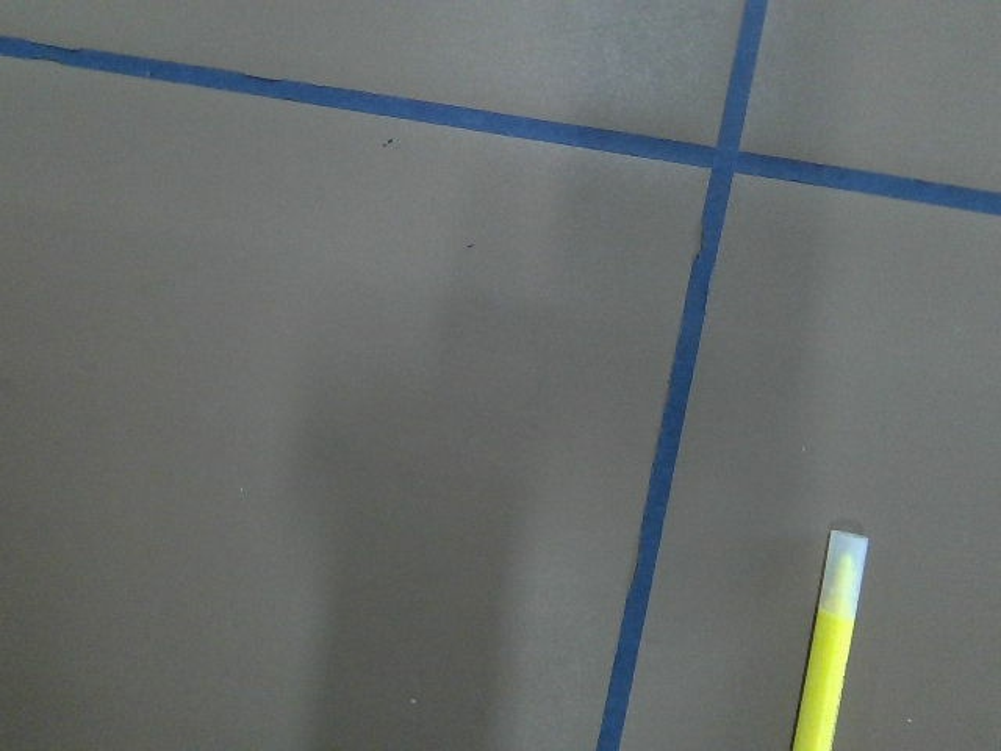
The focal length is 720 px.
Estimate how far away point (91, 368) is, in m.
0.363
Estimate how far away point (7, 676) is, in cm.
36.3
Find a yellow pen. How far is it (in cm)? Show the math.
Pixel: (846, 548)
Opposite edges: (813, 639), (850, 646)
Size in the image = sqrt((850 - 813)^2 + (646 - 639)^2) = 38 px
Real size: about 1.6 cm
Distance from the camera = focal length * real size / size in the image = 720 * 1.6 / 38 = 30.3 cm
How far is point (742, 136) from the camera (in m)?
0.335
